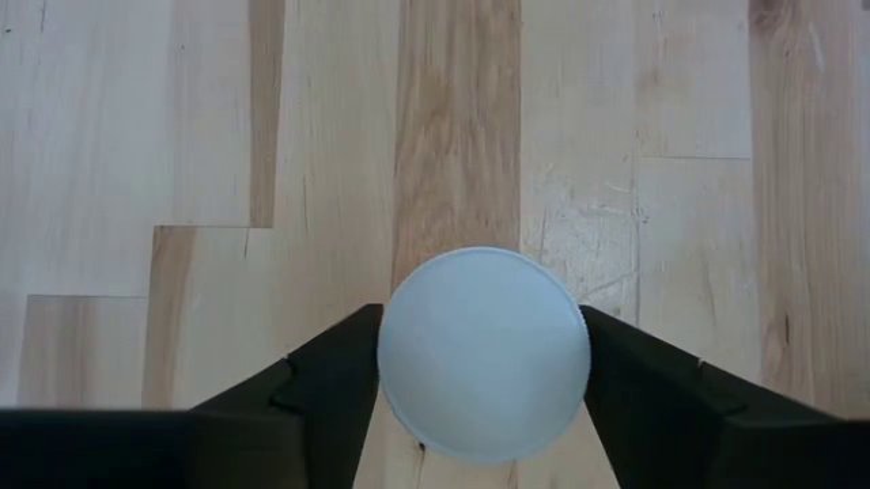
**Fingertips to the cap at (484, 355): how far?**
about 0.8 inches

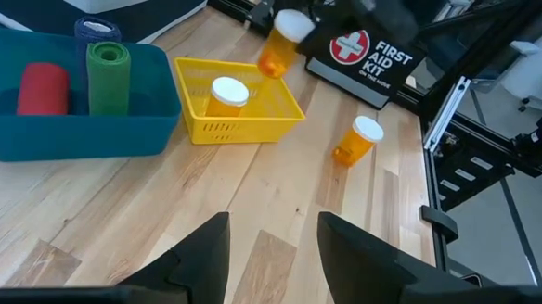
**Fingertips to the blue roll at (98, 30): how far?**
about 11.0 inches

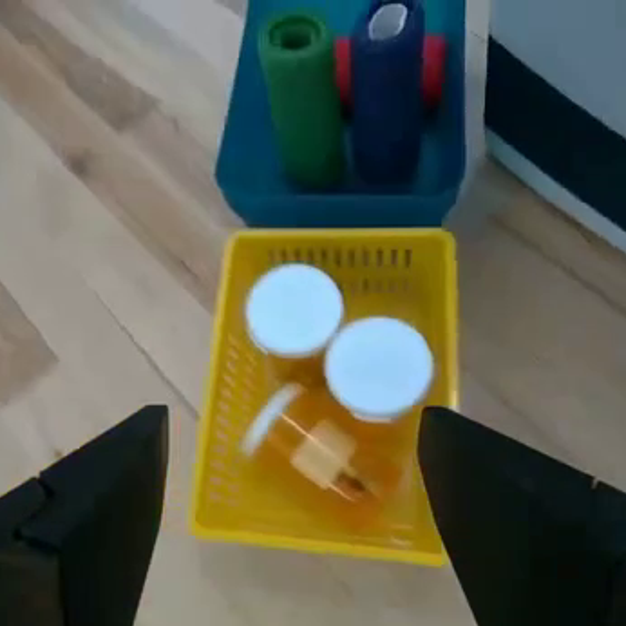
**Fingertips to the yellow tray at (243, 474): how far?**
about 8.1 inches

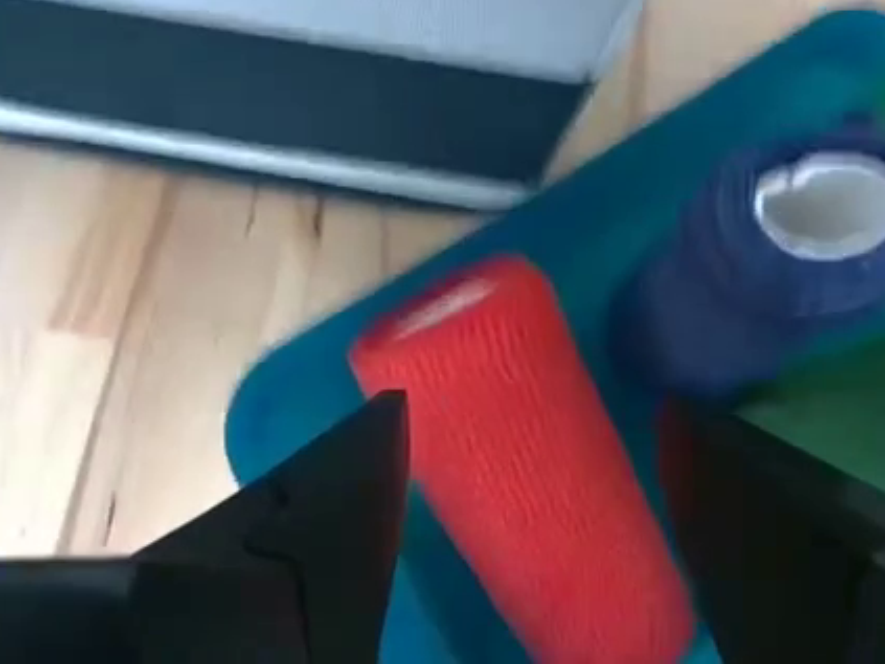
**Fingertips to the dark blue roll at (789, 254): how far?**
about 1.8 inches

